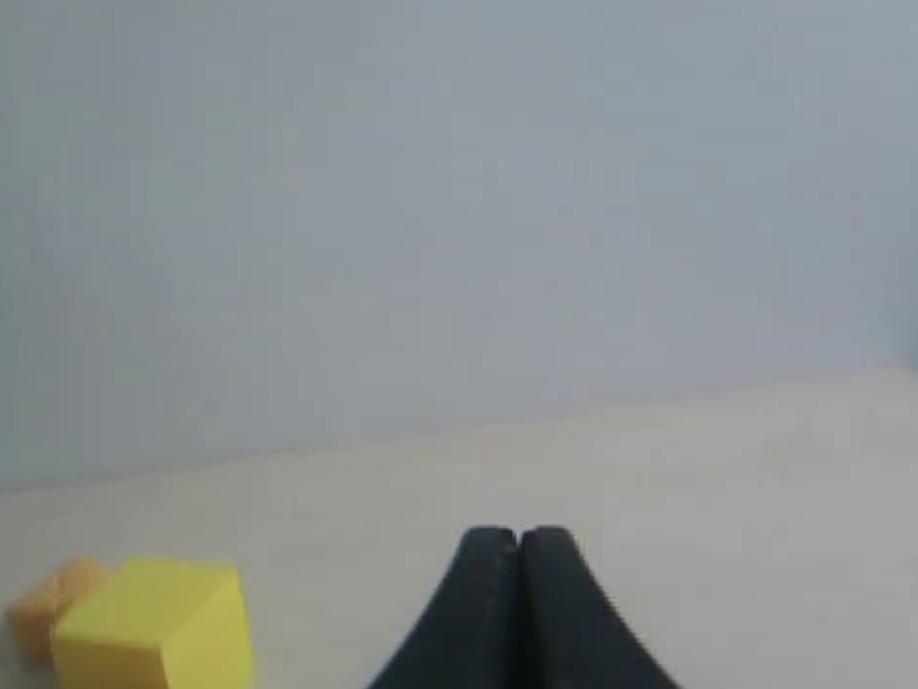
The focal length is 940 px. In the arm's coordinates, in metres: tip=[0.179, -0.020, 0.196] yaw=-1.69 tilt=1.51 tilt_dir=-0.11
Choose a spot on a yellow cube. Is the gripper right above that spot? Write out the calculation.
Yellow cube: at (153, 657)
Spot straight below the gripper: below the picture
Error right in the picture ≈ -0.166 m
Error up in the picture ≈ 0.222 m
Picture right, in the arm's axes = (cos(yaw), sin(yaw)) = (cos(-1.69), sin(-1.69)) = (-0.119, -0.993)
Picture up, in the arm's axes = (-sin(yaw), cos(yaw)) = (0.993, -0.119)
Move = error right × picture right + error up × picture up = -0.166 × (-0.119, -0.993) + 0.222 × (0.993, -0.119) = (0.240, 0.138) m
Goal = tip + move = (0.179, -0.020) + (0.240, 0.138) = (0.419, 0.118) m
Length of the move = √(0.240² + 0.138²) = 0.277 m
Lined up (within 0.02 m)? 0.277 ≥ 0.02, so no
